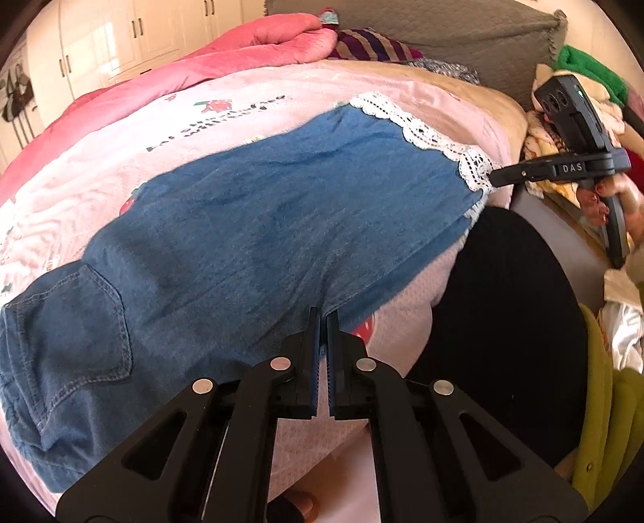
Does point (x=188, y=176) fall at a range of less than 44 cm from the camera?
Yes

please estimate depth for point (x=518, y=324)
15.4 cm, roughly.

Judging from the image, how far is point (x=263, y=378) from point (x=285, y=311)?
That's roughly 6.0 cm.

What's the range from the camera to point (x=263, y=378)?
The depth is 6.7 cm.

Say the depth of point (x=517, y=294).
Roughly 16.8 cm from the viewpoint.

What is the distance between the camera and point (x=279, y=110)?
Roughly 33.9 cm from the viewpoint.

